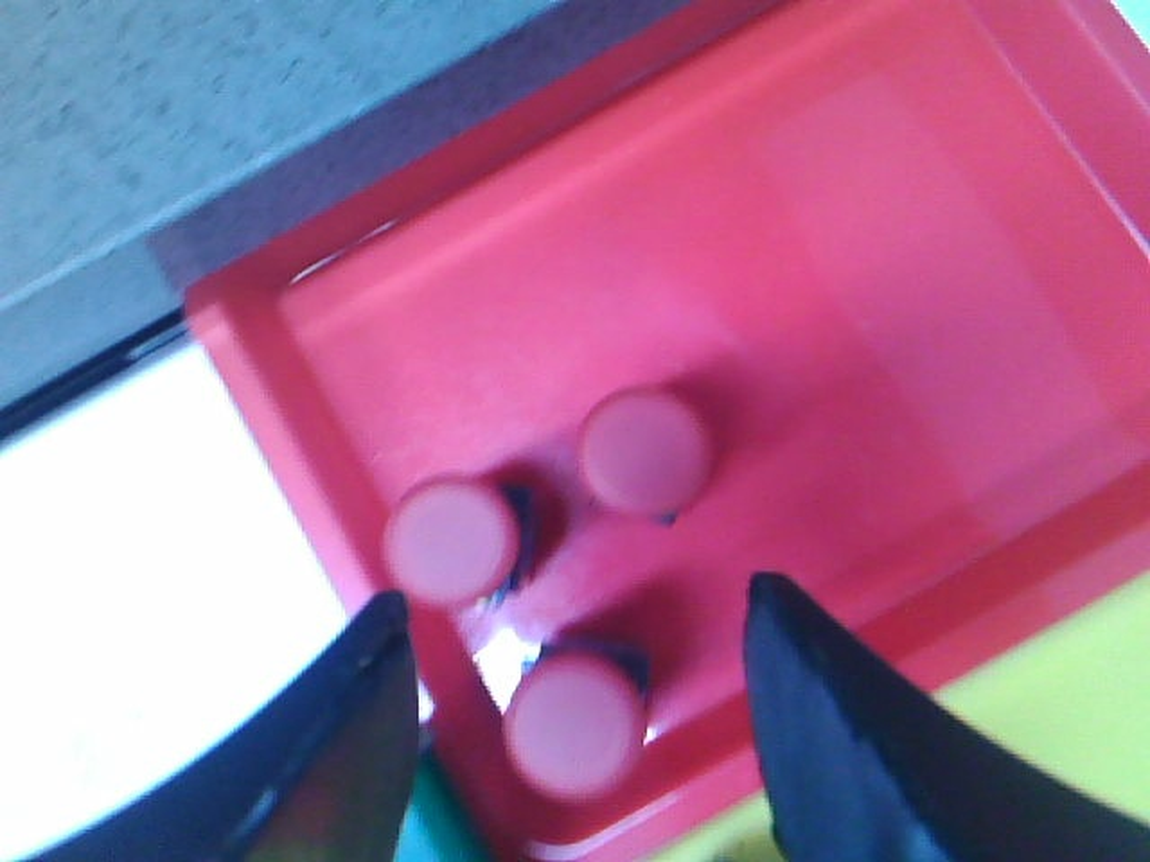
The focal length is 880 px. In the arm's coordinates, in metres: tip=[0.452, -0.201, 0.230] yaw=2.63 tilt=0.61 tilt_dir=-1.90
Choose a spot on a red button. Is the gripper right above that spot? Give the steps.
Red button: at (577, 717)
Going straight down, the gripper lands at: (655, 633)
Gap right in the picture ≈ -0.019 m
Gap up in the picture ≈ -0.020 m
Picture right, in the arm's axes = (cos(yaw), sin(yaw)) = (cos(2.63), sin(2.63)) = (-0.872, 0.490)
Picture up, in the arm's axes = (-sin(yaw), cos(yaw)) = (-0.490, -0.872)
Move = gap right × picture right + gap up × picture up = -0.019 × (-0.872, 0.490) + (-0.020) × (-0.490, -0.872) = (0.026, 0.008) m
Goal = tip + move = (0.452, -0.201) + (0.026, 0.008) = (0.478, -0.193) m
Distance to move = √(0.026² + 0.008²) = 0.027 m
Lined up (within 0.02 m)? 0.027 ≥ 0.02, so no
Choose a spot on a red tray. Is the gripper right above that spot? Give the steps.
Red tray: at (856, 228)
Going straight down, the gripper lands at: (655, 633)
Gap right in the picture ≈ 0.083 m
Gap up in the picture ≈ 0.145 m
Picture right, in the arm's axes = (cos(yaw), sin(yaw)) = (cos(2.63), sin(2.63)) = (-0.872, 0.490)
Picture up, in the arm's axes = (-sin(yaw), cos(yaw)) = (-0.490, -0.872)
Move = gap right × picture right + gap up × picture up = 0.083 × (-0.872, 0.490) + 0.145 × (-0.490, -0.872) = (-0.143, -0.086) m
Goal = tip + move = (0.452, -0.201) + (-0.143, -0.086) = (0.309, -0.287) m
Distance to move = √((-0.143)² + (-0.086)²) = 0.167 m
Lined up (within 0.02 m)? 0.167 ≥ 0.02, so no
